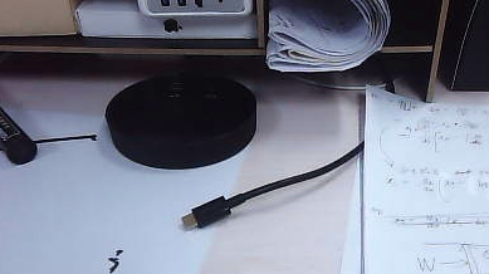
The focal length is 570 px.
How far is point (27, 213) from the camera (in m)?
0.32
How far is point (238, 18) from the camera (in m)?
0.41
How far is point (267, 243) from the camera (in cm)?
30.7
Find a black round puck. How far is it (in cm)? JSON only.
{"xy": [181, 120], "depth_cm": 39.3}
